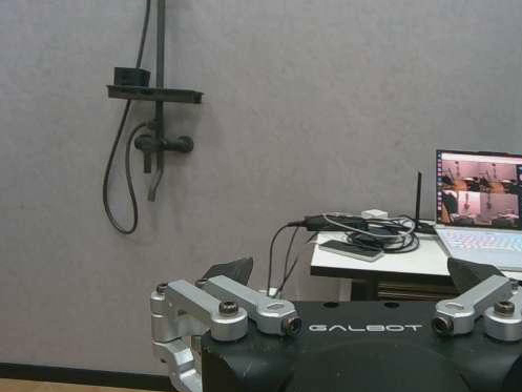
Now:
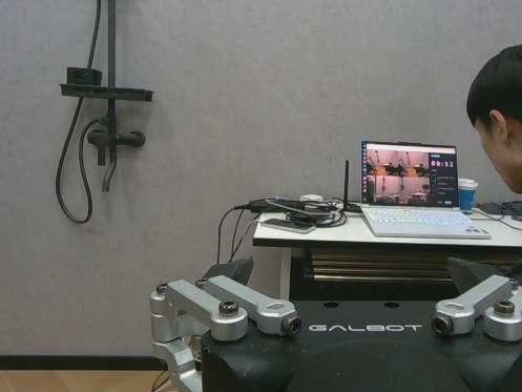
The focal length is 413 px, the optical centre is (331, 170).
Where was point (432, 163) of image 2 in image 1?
[521, 177]
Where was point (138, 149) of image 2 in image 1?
[186, 155]
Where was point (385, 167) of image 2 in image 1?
[467, 182]
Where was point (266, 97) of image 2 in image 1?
[325, 98]
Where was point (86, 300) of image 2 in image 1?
[131, 314]
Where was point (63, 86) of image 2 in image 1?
[110, 88]
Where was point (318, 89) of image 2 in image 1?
[384, 90]
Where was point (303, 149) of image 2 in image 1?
[365, 158]
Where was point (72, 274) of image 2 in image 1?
[118, 287]
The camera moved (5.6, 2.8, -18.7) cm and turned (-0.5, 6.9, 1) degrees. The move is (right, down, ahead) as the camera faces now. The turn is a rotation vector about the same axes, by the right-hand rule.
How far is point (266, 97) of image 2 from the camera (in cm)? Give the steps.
Same point in image 1: (325, 98)
Lens distortion: small
With the camera's turn undone = (325, 98) rotated by (0.5, -6.9, -1) degrees = (274, 94)
Disparity in x = 274 - 266 = 8 px, too small to triangulate
Depth ≈ 156.9 cm
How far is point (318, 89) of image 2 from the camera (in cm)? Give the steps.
Same point in image 1: (384, 90)
Lens distortion: small
With the camera's turn undone = (384, 90) rotated by (0.5, -6.9, -1) degrees = (333, 86)
Disparity in x = 333 - 318 = 15 px
Pixels from centre = 333 - 331 = 2 px
Depth = (focal length * move right - pixels from centre * move ahead) / disparity = (413 * 5.6 - 2 * (-18.7)) / 15 = (2312.8 - (-37.4)) / 15 = 2350.2 / 15 = 156.7 cm
